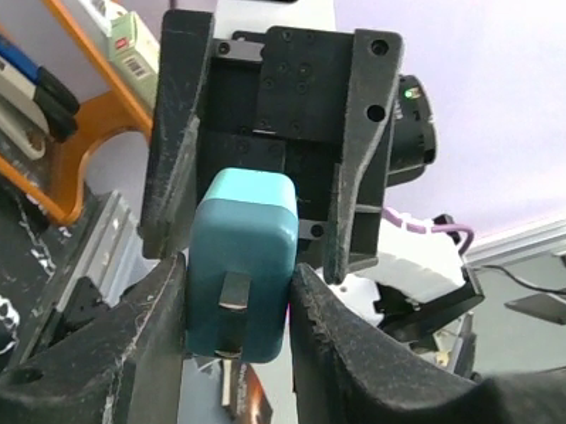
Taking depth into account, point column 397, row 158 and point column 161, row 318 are 25.4 centimeters apart.
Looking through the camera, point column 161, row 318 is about 10.1 centimeters away.
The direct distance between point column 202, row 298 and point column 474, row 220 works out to 79.6 centimeters.
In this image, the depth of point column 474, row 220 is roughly 87.5 centimeters.
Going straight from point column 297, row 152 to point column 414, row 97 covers 10.7 centimeters.
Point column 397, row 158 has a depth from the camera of 33.3 centimeters.
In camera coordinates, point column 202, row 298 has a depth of 14.3 centimeters.
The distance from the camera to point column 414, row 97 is 32.7 centimeters.
